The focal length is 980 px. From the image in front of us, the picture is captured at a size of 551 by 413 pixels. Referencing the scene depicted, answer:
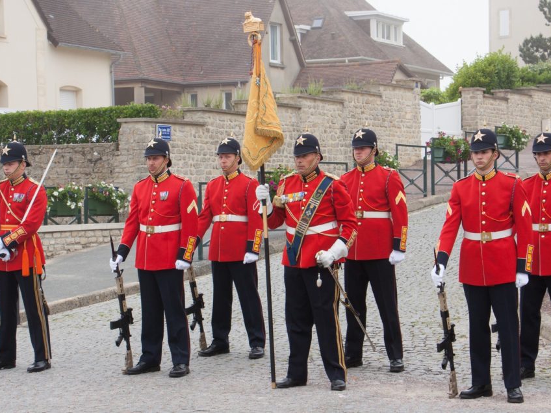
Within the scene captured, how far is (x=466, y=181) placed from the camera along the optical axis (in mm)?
7819

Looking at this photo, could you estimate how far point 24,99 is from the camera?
1194 inches

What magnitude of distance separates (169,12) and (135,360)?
112ft

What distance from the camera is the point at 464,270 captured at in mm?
7655

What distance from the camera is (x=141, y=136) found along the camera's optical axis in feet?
65.7

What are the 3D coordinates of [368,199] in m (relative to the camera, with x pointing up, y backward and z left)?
(0.06, -8.84, -0.83)

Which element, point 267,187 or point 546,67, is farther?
point 546,67

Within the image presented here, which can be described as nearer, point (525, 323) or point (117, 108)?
point (525, 323)

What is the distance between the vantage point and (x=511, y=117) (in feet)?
107

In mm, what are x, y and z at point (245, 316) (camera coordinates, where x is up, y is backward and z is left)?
(-1074, -9578, 295)

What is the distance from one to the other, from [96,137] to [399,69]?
23317 mm

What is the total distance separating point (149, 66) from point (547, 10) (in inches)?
993

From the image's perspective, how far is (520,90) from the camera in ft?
111

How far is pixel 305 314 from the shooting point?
26.3 ft

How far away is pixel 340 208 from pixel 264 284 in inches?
213

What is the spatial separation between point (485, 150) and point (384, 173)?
1.39 m

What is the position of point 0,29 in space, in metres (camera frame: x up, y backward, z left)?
(5.37, -29.79, 8.34)

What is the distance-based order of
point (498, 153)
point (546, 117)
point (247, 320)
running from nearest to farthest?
point (498, 153) → point (247, 320) → point (546, 117)

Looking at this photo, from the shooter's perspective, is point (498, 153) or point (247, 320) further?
point (247, 320)

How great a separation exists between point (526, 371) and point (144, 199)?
3.68 m

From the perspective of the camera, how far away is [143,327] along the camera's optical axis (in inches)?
350

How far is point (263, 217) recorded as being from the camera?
8.21 metres

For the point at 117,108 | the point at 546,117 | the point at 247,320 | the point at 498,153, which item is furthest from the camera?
the point at 546,117
